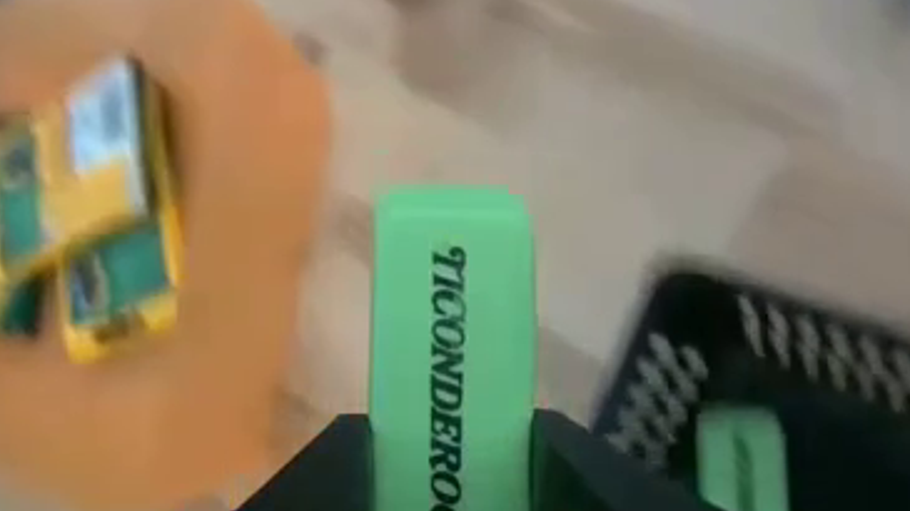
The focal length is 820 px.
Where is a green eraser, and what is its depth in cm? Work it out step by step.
Pixel: (452, 402)
Edges: (369, 410), (531, 411)
Size in pixels = √((531 − 369)² + (411 − 410)²) = 162 px
Actual size ≈ 2.0 cm
Distance from the camera = focal length × actual size / size in pixels = 820 × 2.0 / 162 = 10.1 cm
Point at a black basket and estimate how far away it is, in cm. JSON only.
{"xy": [888, 449], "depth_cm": 20.9}
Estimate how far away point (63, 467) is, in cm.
37.4
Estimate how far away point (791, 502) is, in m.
0.218
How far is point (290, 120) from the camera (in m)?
0.329
